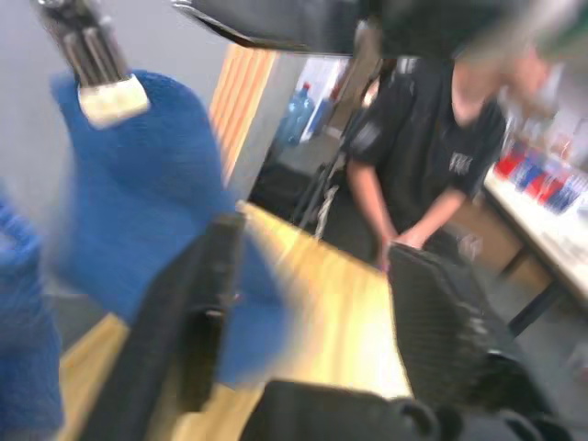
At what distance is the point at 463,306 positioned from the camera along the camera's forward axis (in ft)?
0.228

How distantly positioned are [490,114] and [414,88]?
0.201 m

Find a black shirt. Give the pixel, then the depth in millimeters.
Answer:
(432, 146), 935 millimeters

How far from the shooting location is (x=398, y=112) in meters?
0.917

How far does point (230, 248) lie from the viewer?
78 mm

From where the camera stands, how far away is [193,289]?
6.4cm

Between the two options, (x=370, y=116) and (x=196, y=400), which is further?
(x=370, y=116)

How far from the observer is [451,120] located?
3.002ft

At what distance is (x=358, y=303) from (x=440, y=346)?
1.556ft

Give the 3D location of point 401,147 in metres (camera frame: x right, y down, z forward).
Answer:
(0.285, -0.187, 0.944)

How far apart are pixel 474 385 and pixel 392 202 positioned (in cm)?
97.9

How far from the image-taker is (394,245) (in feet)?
0.336

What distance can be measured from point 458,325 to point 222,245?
49mm

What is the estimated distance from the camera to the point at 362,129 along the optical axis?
3.091 ft

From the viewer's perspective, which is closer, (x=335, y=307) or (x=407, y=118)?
(x=335, y=307)

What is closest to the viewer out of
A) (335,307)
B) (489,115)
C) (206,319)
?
(206,319)

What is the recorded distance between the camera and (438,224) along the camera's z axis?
984 mm

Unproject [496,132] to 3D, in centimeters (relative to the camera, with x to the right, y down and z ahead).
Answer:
(52.1, -22.1, 91.6)
